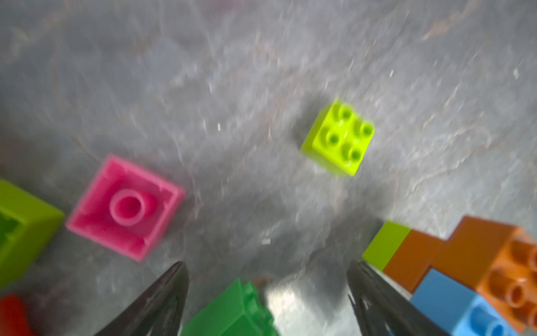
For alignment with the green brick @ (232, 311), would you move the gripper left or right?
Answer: Left.
